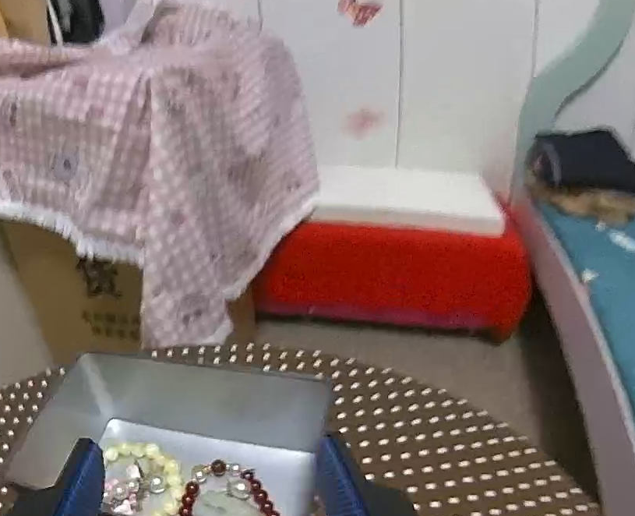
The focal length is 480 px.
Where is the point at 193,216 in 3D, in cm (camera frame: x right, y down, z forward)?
(-19.7, -7.0, 76.0)

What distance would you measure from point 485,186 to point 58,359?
1.30 meters

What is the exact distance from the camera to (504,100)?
4.435ft

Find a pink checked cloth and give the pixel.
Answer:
[152,151]

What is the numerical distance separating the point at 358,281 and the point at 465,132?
59.2 cm

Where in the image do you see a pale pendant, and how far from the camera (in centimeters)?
[234, 502], 23.2 centimeters

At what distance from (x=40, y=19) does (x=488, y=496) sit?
1.24 m

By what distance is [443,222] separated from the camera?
1.24 m

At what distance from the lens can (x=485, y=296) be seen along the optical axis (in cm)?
129.4

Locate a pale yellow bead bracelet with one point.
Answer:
[140,467]

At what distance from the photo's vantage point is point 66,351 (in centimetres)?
104.4

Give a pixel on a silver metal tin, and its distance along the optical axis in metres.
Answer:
(89, 416), 0.251 metres

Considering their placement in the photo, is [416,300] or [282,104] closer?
[282,104]

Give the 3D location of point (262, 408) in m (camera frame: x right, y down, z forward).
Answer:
(-0.028, 0.080, 0.247)

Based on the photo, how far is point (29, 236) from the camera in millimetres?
870

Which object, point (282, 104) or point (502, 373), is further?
point (502, 373)

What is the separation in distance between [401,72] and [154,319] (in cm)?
103.9

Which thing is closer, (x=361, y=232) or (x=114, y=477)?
(x=114, y=477)

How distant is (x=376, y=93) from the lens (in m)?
1.39

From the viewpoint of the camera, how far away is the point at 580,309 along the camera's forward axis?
36.96 inches

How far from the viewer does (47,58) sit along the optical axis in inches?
33.73
